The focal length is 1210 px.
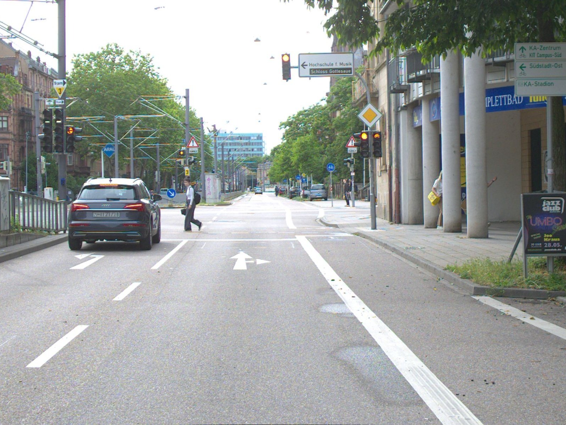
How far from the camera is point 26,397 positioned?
8.58m

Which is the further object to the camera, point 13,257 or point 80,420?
point 13,257

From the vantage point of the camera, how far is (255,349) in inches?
439

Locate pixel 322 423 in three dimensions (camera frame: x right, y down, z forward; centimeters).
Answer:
(25, 134, 774)

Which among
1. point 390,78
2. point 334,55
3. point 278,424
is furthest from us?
point 390,78

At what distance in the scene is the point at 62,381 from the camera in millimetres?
9241

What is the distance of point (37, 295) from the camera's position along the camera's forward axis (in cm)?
1641

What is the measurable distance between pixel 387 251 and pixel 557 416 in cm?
1804

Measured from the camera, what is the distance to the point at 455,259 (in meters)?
22.0

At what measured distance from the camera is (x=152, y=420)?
308 inches

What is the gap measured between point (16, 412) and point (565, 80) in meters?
11.2

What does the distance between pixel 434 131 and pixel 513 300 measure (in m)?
20.7

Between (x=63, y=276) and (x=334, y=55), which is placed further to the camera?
(x=334, y=55)

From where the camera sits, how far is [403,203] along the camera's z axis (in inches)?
1626

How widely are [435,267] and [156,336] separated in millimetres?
10558

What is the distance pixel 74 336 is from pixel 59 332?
50 cm

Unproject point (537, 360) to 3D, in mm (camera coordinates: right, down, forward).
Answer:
(2192, 1260, 10460)

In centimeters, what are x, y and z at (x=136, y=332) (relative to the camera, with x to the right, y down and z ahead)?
(-151, 122, 1243)

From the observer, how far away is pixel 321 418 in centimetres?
792

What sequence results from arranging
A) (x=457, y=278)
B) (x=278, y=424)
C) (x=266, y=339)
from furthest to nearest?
(x=457, y=278) → (x=266, y=339) → (x=278, y=424)

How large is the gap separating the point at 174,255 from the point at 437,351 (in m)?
14.2

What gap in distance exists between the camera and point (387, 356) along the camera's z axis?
10.7 meters

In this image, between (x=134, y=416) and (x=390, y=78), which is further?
(x=390, y=78)
